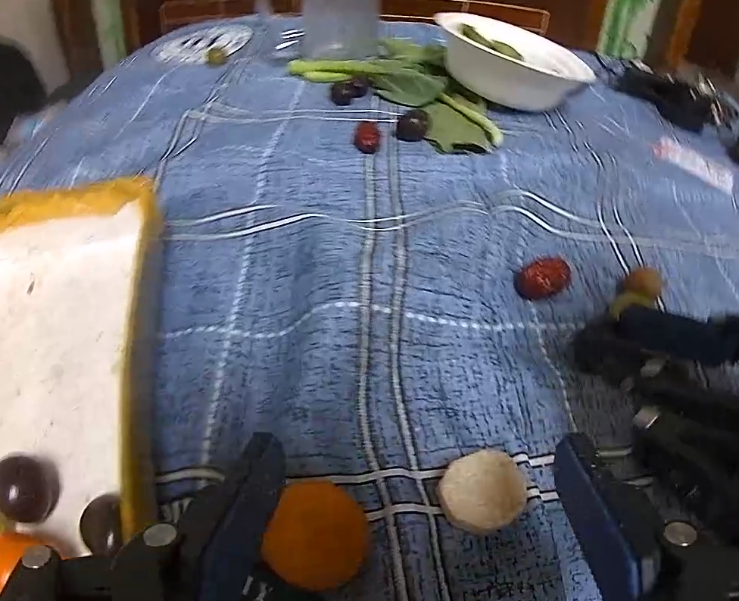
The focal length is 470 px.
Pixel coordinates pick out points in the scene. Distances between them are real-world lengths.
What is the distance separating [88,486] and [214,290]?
0.112 metres

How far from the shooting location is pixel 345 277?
0.200 metres

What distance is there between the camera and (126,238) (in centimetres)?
24.1

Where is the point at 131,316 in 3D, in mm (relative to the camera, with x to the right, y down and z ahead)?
(-91, 5, 162)

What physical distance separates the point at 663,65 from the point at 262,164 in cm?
122.5

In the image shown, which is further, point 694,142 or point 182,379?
point 694,142

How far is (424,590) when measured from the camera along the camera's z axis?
13.0cm

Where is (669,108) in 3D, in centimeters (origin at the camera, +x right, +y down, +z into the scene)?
(33.1, -22.2, 41.2)

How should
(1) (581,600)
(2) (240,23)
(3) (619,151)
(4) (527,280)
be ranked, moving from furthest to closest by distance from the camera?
(2) (240,23) → (3) (619,151) → (4) (527,280) → (1) (581,600)

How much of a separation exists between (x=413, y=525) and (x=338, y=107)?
332mm

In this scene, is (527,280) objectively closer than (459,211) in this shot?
Yes

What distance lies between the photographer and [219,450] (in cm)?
16.3

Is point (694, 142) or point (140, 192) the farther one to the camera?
point (694, 142)

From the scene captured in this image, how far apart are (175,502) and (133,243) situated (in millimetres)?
153

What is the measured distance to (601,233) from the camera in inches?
10.35

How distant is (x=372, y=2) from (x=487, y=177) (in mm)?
249

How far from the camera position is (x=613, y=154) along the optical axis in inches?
13.09

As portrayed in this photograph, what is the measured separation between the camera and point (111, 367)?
18.9 cm

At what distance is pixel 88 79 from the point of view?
1.064 metres

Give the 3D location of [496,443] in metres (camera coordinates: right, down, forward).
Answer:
(0.048, 0.055, 0.169)

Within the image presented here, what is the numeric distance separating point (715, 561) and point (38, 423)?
0.239 meters

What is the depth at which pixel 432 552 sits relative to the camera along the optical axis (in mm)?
140

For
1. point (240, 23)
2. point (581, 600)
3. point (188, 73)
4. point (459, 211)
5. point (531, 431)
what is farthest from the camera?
point (240, 23)
